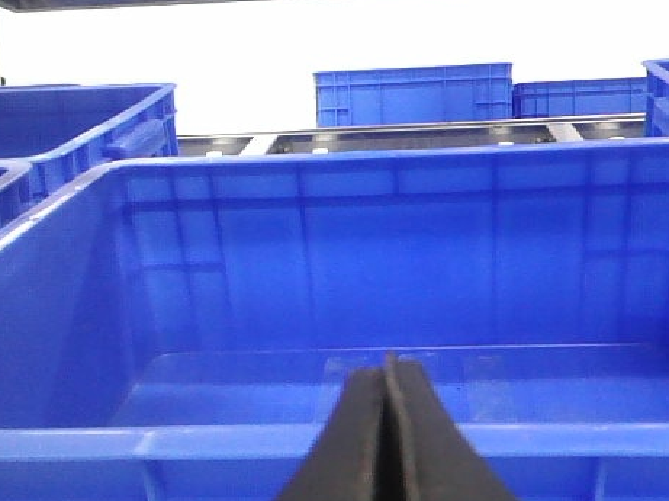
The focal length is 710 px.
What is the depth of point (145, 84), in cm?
83.0
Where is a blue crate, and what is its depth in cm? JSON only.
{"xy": [444, 93], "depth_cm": 153.6}
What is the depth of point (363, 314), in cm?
54.6
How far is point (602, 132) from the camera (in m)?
1.151
